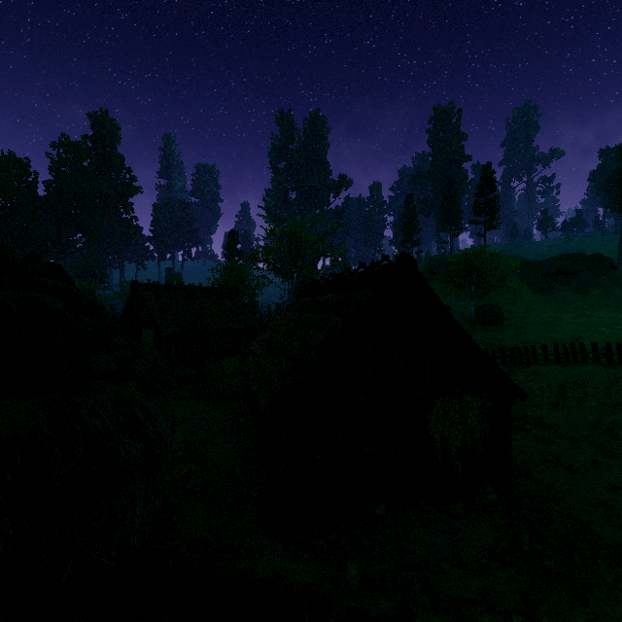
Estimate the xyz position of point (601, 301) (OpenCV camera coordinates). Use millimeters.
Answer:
(38479, -1225, 41250)

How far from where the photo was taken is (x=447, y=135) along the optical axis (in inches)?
3142

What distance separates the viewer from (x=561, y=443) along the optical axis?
14.2 m

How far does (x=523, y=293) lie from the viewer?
156 feet

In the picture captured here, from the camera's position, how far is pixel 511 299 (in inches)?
1864

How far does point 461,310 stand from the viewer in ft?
155

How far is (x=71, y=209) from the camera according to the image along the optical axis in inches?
2798

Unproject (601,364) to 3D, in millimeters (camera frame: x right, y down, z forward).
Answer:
(16674, 3100, 17875)

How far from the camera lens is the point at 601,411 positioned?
15.2m

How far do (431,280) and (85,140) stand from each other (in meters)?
90.0

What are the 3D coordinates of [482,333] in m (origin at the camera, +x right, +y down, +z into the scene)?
(20.15, 2.68, 36.53)

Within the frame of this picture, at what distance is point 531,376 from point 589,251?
85572mm

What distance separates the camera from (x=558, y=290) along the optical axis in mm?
46125

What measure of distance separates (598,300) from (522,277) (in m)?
10.2

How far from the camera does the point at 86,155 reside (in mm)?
72375
